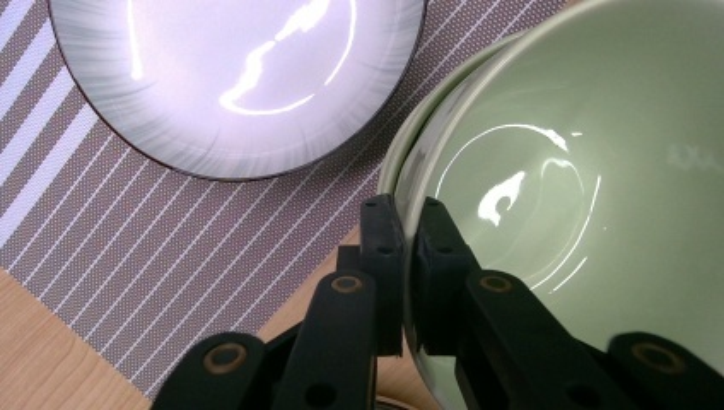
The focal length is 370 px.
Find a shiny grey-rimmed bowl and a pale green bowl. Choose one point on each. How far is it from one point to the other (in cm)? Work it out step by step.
Shiny grey-rimmed bowl: at (231, 77), depth ≈ 19.9 cm
Pale green bowl: at (581, 171), depth ≈ 17.4 cm
Gap across the image ≈ 18.2 cm
Depth gap = 19.9 - 17.4 = 2.5 cm
Straight-line distance = √(gap across the image² + depth gap²) = √(18.2² + 2.5²) = 18.4 cm
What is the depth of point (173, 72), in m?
0.200
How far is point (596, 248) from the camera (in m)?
0.176
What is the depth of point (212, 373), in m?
0.054
